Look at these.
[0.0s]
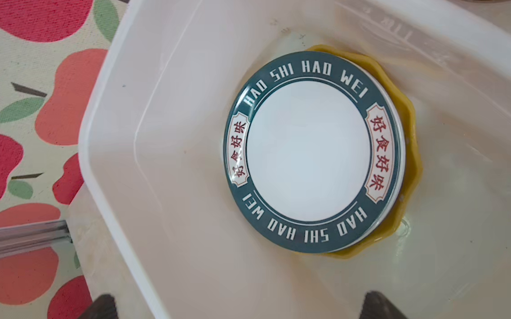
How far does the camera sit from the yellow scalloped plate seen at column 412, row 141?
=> I'd say 257 millimeters.
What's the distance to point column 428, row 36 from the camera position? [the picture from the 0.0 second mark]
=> That's 138 millimeters.
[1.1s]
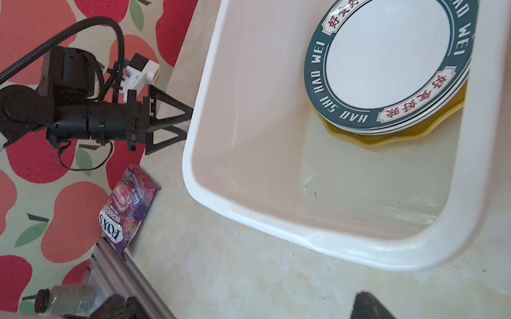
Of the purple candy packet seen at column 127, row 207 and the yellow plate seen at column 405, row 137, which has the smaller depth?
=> The yellow plate is closest.
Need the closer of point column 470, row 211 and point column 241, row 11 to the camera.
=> Pretty sure it's point column 470, row 211.
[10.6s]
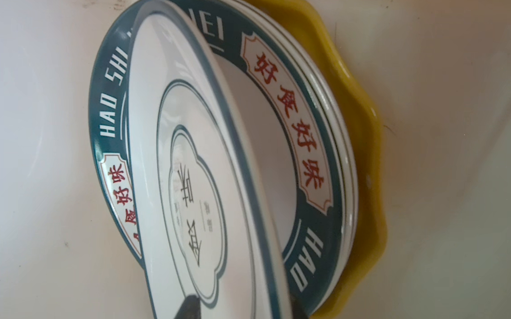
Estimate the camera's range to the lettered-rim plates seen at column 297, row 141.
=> Looks like 128 millimeters.
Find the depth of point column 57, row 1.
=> It's roughly 171 millimeters from the lens.
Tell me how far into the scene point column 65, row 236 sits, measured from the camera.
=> Maybe 222 millimeters.
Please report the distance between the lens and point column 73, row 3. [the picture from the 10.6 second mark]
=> About 177 millimeters from the camera.
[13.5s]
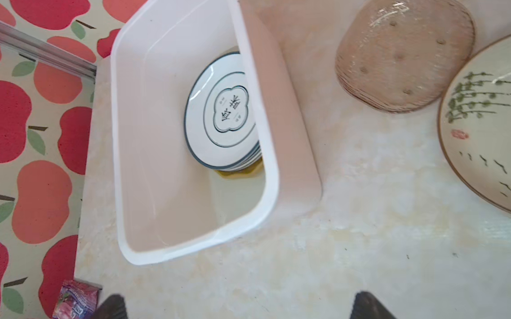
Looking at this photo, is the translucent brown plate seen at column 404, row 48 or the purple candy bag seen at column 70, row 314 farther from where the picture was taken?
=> The purple candy bag lies farther out.
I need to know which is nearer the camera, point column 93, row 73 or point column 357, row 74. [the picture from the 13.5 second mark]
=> It's point column 357, row 74.
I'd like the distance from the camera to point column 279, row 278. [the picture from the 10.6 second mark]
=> I'd say 73 millimeters.
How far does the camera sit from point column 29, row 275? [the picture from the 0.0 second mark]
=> I'd estimate 582 millimeters.
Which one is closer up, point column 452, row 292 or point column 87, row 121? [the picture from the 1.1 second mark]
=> Closer: point column 452, row 292
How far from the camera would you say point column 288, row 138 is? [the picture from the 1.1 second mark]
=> 391 millimeters or so.
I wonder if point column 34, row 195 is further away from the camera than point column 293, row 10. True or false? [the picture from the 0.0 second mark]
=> True.
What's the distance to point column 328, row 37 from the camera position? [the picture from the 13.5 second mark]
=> The camera is 457 millimeters from point column 328, row 37.
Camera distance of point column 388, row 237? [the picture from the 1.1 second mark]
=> It's about 170 millimeters away.
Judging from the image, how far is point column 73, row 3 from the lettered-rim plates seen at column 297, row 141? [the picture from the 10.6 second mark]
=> Roughly 164 millimeters.
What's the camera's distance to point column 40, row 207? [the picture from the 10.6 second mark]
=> 208 millimeters, roughly.
